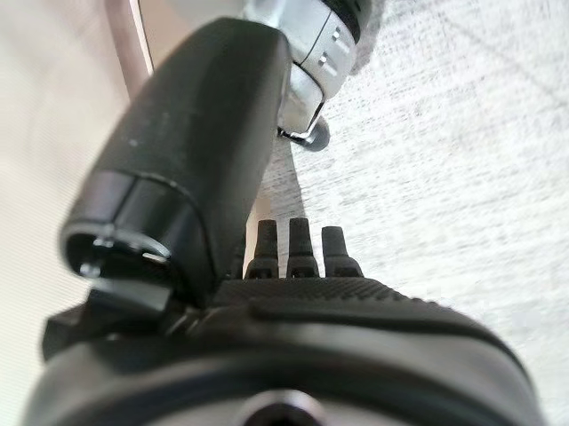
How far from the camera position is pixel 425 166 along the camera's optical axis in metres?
0.477

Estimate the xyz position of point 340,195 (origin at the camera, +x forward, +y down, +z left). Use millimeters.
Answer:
(520, -31, -152)

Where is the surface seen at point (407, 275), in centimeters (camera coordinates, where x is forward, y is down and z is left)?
(52.1, 12.4, -28.1)

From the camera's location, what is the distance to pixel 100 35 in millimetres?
279

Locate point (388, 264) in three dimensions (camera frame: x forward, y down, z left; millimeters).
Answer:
(524, 102, -244)

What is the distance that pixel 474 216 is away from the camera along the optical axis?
478 millimetres

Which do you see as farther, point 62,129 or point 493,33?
point 493,33

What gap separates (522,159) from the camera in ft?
1.470

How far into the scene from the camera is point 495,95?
438mm

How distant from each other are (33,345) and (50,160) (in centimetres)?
16.0

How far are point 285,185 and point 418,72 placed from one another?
29.7 cm

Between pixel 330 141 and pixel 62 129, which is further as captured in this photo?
pixel 330 141

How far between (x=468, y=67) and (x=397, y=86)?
0.110 meters

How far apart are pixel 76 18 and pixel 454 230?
621mm

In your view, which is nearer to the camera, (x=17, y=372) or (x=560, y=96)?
(x=17, y=372)

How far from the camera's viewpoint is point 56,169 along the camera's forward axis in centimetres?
23.8

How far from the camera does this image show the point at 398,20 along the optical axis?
0.443 m

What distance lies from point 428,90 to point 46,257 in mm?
574

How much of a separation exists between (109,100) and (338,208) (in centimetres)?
40.9

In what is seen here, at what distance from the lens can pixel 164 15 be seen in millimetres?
352

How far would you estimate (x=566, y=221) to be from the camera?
457 millimetres
